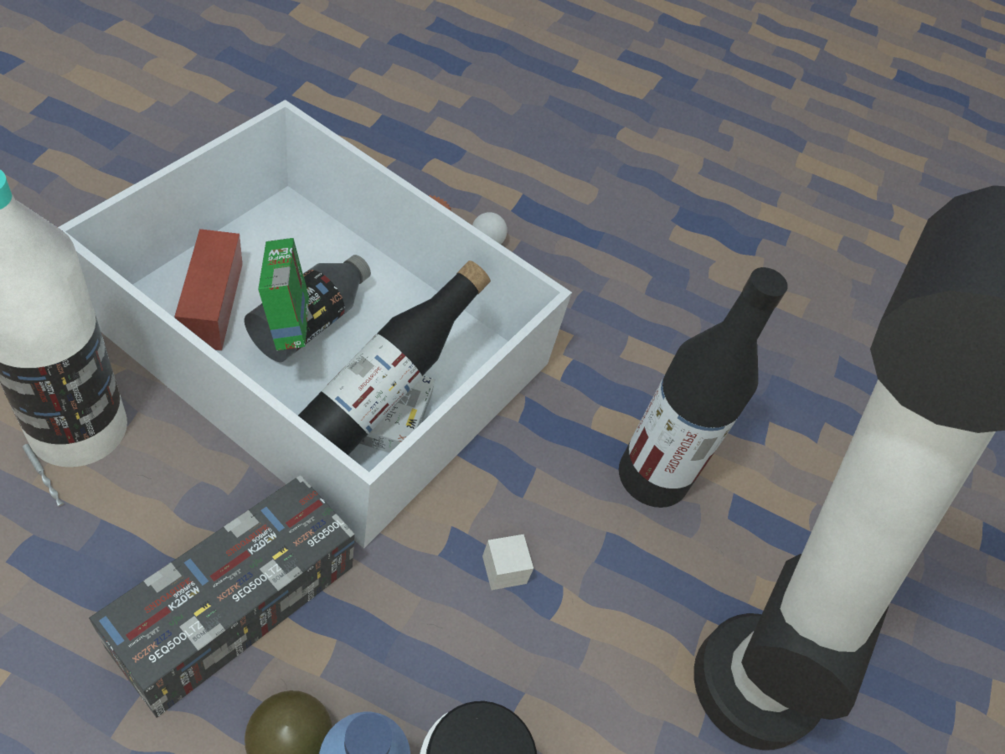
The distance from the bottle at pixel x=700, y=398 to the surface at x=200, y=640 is 44.9cm.
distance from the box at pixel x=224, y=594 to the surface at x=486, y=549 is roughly 23.7cm
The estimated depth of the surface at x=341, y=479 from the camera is 76.9cm.
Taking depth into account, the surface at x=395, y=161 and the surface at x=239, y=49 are 29.6cm apart.
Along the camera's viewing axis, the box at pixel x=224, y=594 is 71.6cm out.
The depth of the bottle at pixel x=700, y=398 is 76.7cm.
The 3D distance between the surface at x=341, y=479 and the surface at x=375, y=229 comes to 37.0cm.
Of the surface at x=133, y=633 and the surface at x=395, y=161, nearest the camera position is the surface at x=133, y=633.
